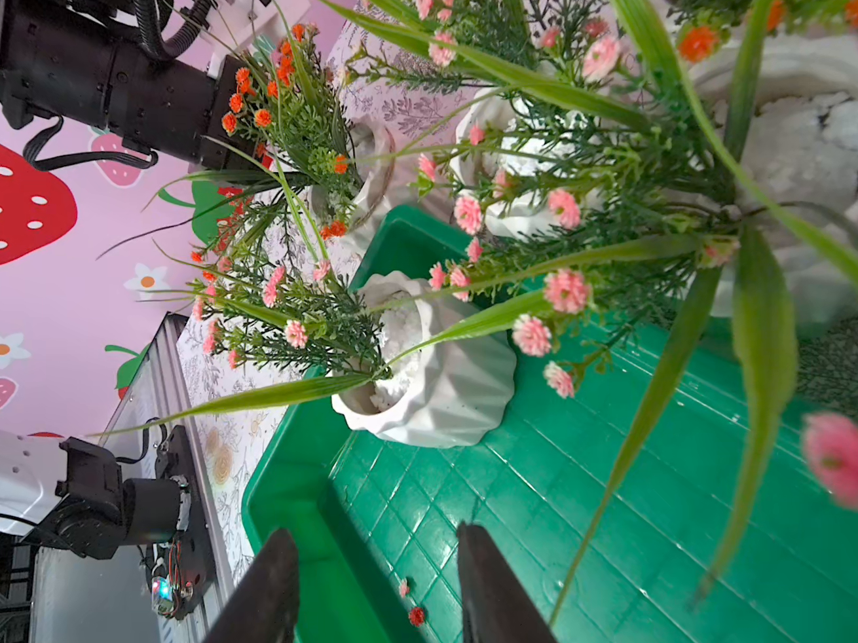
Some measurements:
Q: Which is nearer to the fingers' tips: the potted gypsophila seen at 636,249 or the white ribbed pot seen at 457,397?
A: The potted gypsophila.
